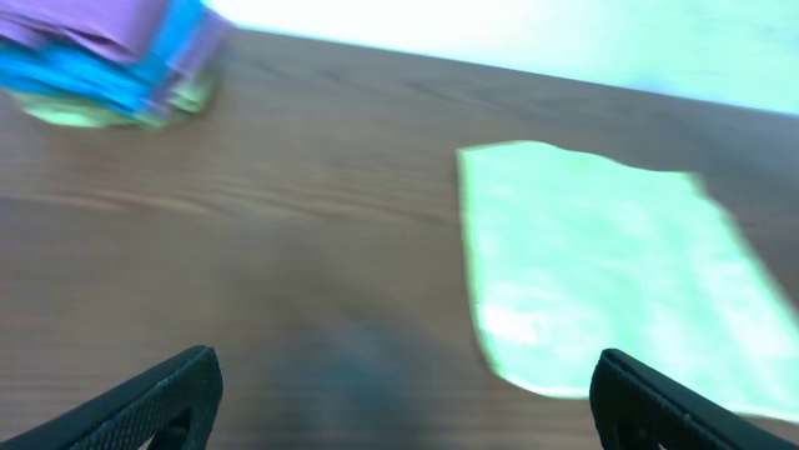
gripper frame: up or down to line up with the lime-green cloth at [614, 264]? Down.
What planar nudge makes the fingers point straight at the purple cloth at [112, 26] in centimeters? 20.7 cm left / 7.3 cm up.
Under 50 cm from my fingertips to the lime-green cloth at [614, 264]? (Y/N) Y.
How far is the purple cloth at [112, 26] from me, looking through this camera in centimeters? About 28.7 cm.
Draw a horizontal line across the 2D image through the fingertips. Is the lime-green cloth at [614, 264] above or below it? Above.
